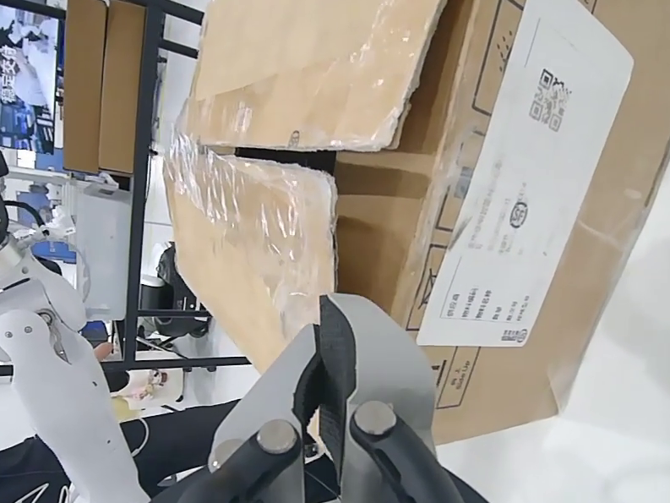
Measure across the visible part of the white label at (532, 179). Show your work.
Actual size ~ 13.6 cm
Opposite edges: (479, 346), (587, 10)
Apparent size = sqrt((587 - 479)**2 + (346 - 10)**2) = 353 px
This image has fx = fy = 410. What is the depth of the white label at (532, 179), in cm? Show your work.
Distance = focal length * actual size / apparent size = 410 * 13.6 / 353 = 15.8 cm
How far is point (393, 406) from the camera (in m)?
0.088
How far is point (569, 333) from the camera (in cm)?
22.6
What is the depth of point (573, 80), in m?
0.152
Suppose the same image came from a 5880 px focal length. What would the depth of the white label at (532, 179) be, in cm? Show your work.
Distance = focal length * actual size / apparent size = 5880 * 13.6 / 353 = 226.5 cm
